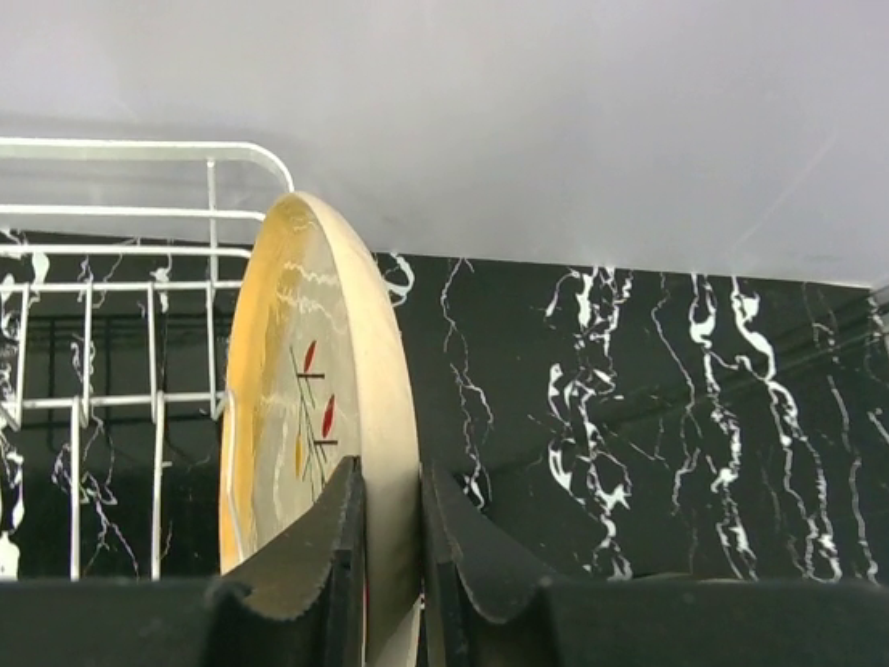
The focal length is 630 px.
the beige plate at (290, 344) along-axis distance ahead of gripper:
9 cm
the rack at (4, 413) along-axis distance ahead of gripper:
11 cm
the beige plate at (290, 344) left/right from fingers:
4 cm to the left
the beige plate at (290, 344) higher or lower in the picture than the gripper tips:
higher
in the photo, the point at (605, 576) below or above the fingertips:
below
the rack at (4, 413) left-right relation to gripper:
left
